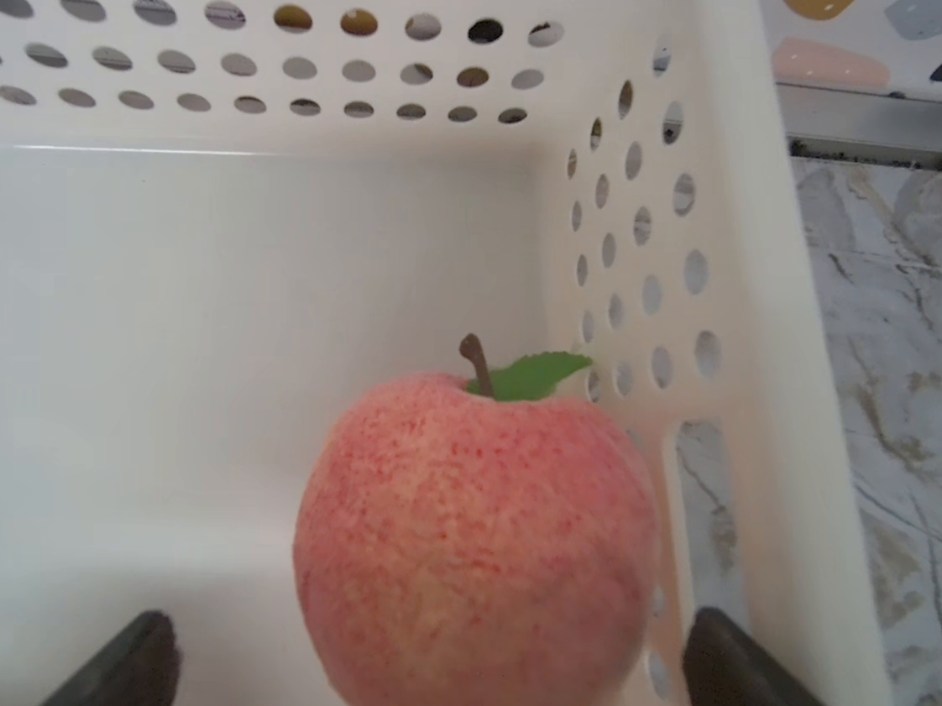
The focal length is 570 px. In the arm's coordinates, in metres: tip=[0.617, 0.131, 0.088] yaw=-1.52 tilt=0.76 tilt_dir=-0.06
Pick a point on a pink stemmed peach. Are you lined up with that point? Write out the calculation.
Pink stemmed peach: pixel (473, 561)
Where the gripper would land if it went straight down: (435, 641)
Offset right in the picture ≈ 0.005 m
Offset up in the picture ≈ 0.013 m
Picture right, in the arm's axes = (cos(yaw), sin(yaw)) = (cos(-1.52), sin(-1.52)) = (0.051, -0.999)
Picture up, in the arm's axes = (-sin(yaw), cos(yaw)) = (0.999, 0.051)
Move = offset right × picture right + offset up × picture up = 0.005 × (0.051, -0.999) + 0.013 × (0.999, 0.051) = (0.013, -0.004) m
Target = tip + move = (0.617, 0.131) + (0.013, -0.004) = (0.630, 0.127) m
Length of the move = √(0.013² + (-0.004)²) = 0.014 m
Lined up (within 0.02 m)? 0.014 < 0.02, so yes
